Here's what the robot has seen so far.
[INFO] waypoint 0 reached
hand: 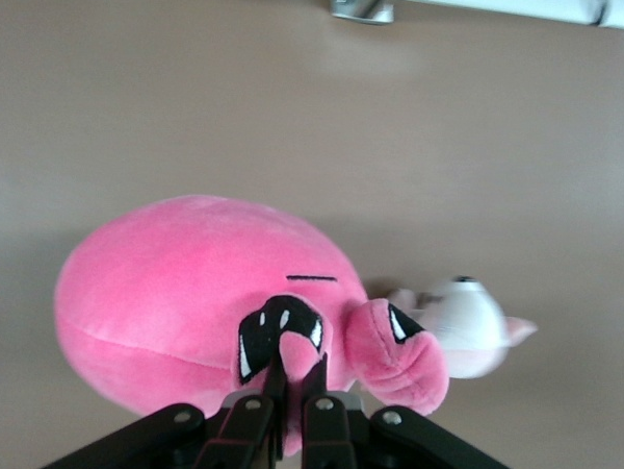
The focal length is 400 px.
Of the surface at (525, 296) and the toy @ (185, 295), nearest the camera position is the toy @ (185, 295).
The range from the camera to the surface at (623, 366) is 0.68 metres.
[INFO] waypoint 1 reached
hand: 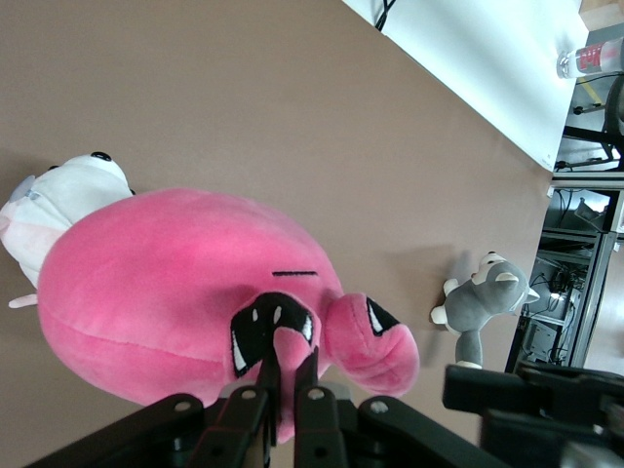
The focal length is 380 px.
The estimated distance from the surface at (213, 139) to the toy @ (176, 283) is 0.37 metres.
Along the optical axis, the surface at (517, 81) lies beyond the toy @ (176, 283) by 0.72 metres.
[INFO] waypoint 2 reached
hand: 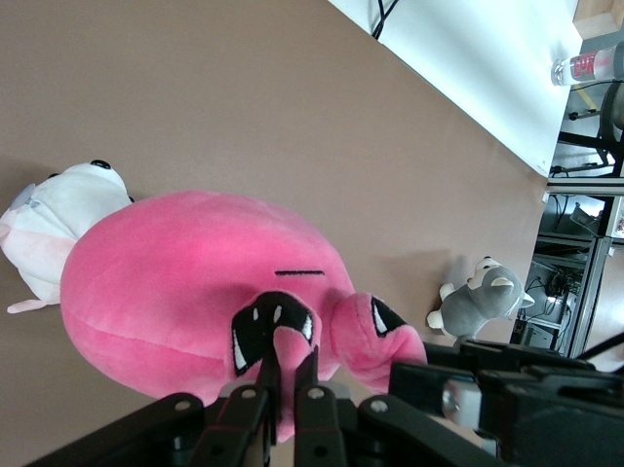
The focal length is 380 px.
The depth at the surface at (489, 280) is 0.76 metres.
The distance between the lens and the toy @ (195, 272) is 0.18 metres.
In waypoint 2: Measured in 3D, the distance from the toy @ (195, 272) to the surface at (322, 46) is 0.53 metres.
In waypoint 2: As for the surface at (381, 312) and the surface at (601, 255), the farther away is the surface at (601, 255).
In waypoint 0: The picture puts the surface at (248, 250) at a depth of 0.19 metres.
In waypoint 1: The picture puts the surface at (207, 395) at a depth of 0.17 metres.
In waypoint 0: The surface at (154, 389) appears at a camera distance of 0.17 metres.
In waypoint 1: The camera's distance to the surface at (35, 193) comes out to 0.28 metres.
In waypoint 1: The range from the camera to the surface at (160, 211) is 0.19 metres.
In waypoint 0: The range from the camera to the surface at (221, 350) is 0.17 metres.
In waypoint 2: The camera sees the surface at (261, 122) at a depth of 0.55 metres.
